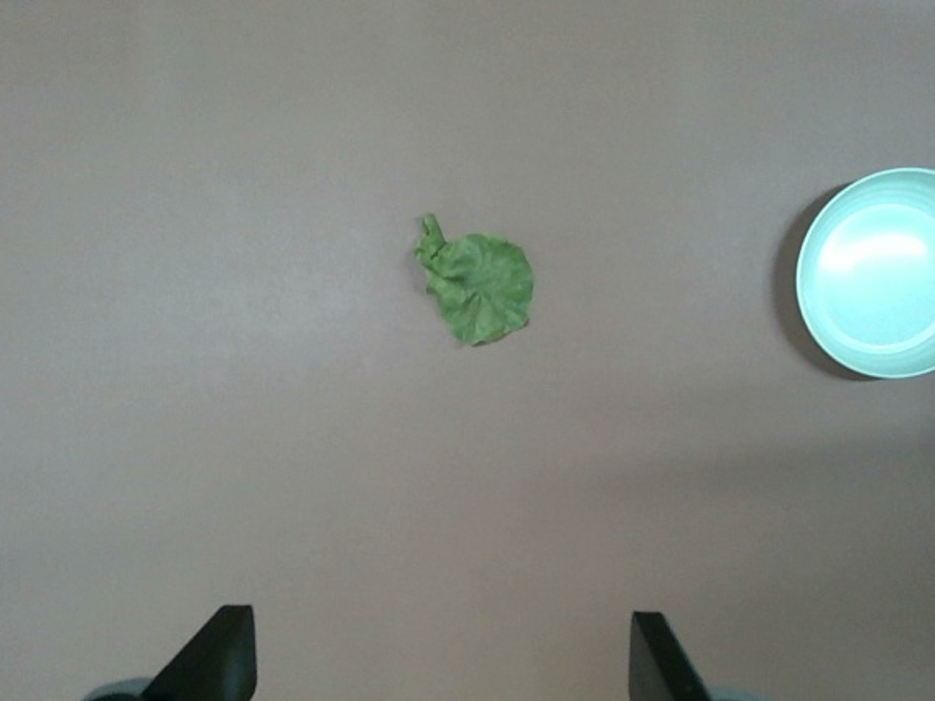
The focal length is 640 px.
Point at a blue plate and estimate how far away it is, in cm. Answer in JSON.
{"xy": [901, 267], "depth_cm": 62.5}
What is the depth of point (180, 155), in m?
0.64
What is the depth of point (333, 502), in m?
0.68
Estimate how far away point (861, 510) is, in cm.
66.2
